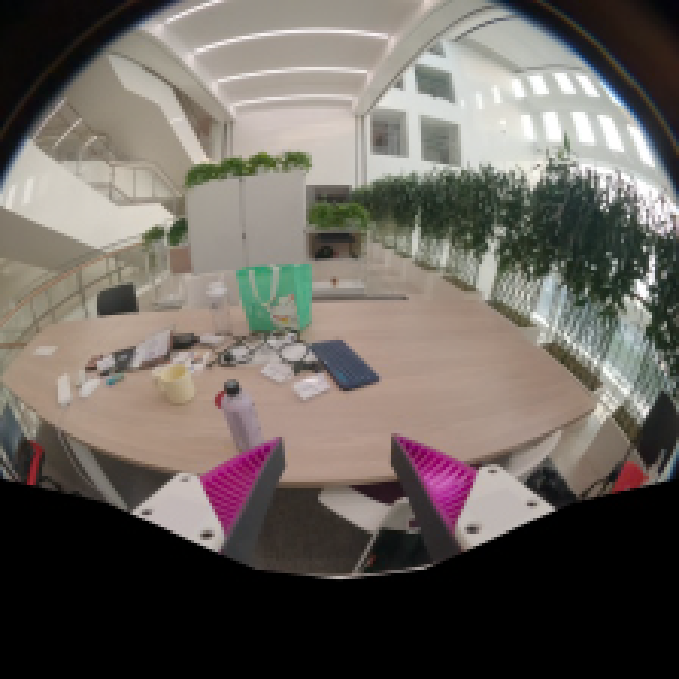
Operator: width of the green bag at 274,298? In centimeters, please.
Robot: 26.4
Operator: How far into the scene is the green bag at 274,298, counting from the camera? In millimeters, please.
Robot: 975
